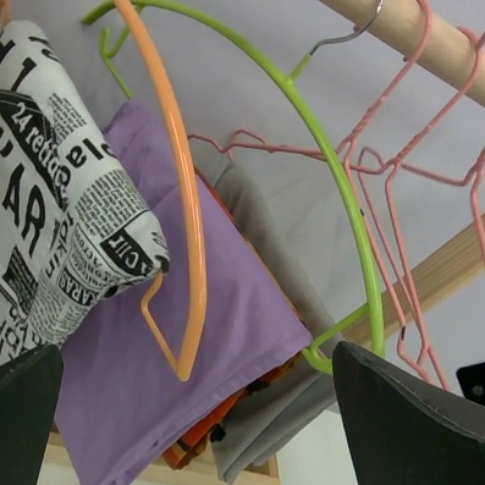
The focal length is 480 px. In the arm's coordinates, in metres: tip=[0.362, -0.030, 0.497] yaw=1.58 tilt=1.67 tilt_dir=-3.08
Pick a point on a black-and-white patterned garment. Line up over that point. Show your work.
Black-and-white patterned garment: at (27, 257)
Going straight down, the gripper lands: below the picture
Offset right in the picture ≈ -0.062 m
Offset up in the picture ≈ 0.193 m
Picture right, in the arm's axes = (cos(yaw), sin(yaw)) = (cos(1.58), sin(1.58)) = (-0.009, 1.000)
Picture up, in the arm's axes = (-sin(yaw), cos(yaw)) = (-1.000, -0.009)
Move = offset right × picture right + offset up × picture up = -0.062 × (-0.009, 1.000) + 0.193 × (-1.000, -0.009) = (-0.192, -0.064) m
New position = tip + move = (0.362, -0.030) + (-0.192, -0.064) = (0.170, -0.094) m
Length of the move = √((-0.192)² + (-0.064)²) = 0.202 m
Lined up before moving (within 0.02 m)? 0.202 ≥ 0.02, so no
